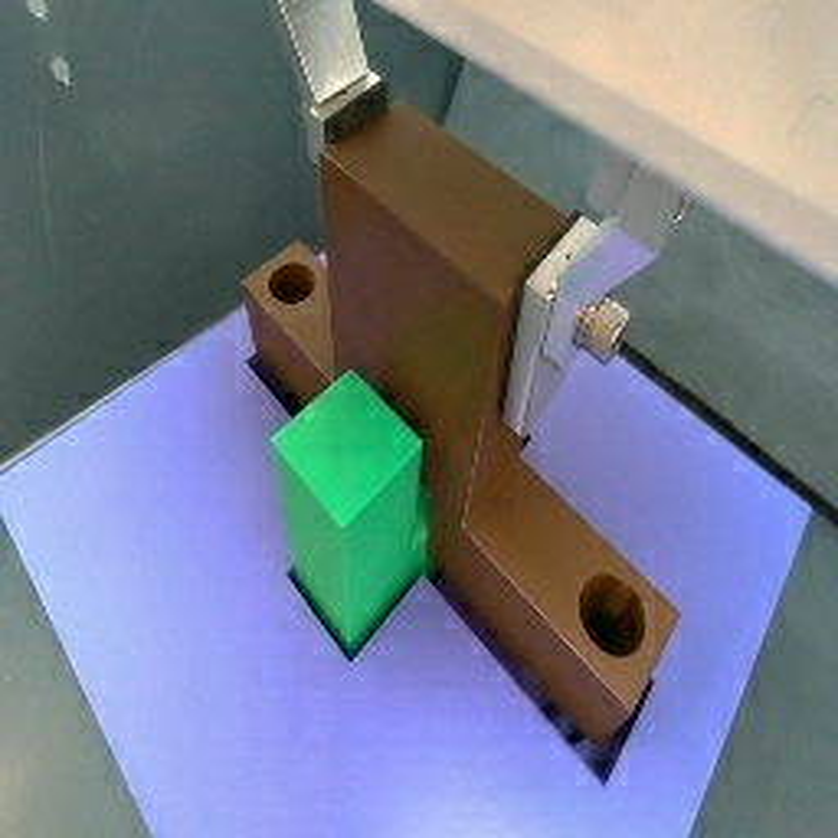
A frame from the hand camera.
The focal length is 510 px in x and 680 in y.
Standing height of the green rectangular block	53 mm.
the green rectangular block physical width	38 mm.
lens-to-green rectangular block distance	136 mm.
